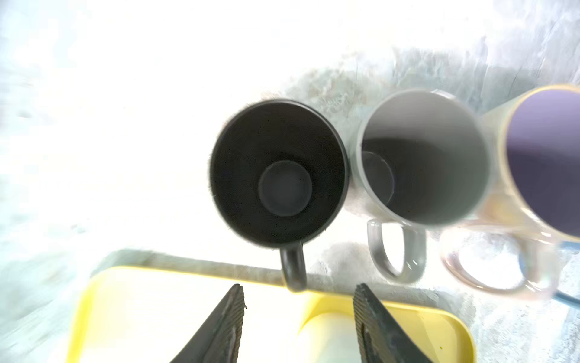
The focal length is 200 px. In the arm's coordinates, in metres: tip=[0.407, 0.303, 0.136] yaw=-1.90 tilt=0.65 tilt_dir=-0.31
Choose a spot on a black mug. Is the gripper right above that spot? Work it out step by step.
Black mug: at (275, 169)
Going straight down, the gripper lands at: (296, 272)
Gap right in the picture ≈ -0.024 m
Gap up in the picture ≈ 0.084 m
Picture right, in the arm's axes = (cos(yaw), sin(yaw)) = (cos(-1.90), sin(-1.90)) = (-0.323, -0.946)
Picture up, in the arm's axes = (-sin(yaw), cos(yaw)) = (0.946, -0.323)
Move = gap right × picture right + gap up × picture up = -0.024 × (-0.323, -0.946) + 0.084 × (0.946, -0.323) = (0.087, -0.004) m
New position = tip + move = (0.407, 0.303) + (0.087, -0.004) = (0.494, 0.299) m
Distance to move = √(0.087² + (-0.004)²) = 0.087 m
Lined up (within 0.02 m)? 0.087 ≥ 0.02, so no
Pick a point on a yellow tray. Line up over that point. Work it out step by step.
Yellow tray: at (125, 299)
Going straight down, the gripper lands at: (296, 272)
Gap right in the picture ≈ -0.175 m
Gap up in the picture ≈ -0.042 m
Picture right, in the arm's axes = (cos(yaw), sin(yaw)) = (cos(-1.90), sin(-1.90)) = (-0.323, -0.946)
Picture up, in the arm's axes = (-sin(yaw), cos(yaw)) = (0.946, -0.323)
Move = gap right × picture right + gap up × picture up = -0.175 × (-0.323, -0.946) + (-0.042) × (0.946, -0.323) = (0.017, 0.179) m
New position = tip + move = (0.407, 0.303) + (0.017, 0.179) = (0.424, 0.482) m
Distance to move = √(0.017² + 0.179²) = 0.180 m
Lined up before the move (within 0.02 m)? 0.180 ≥ 0.02, so no
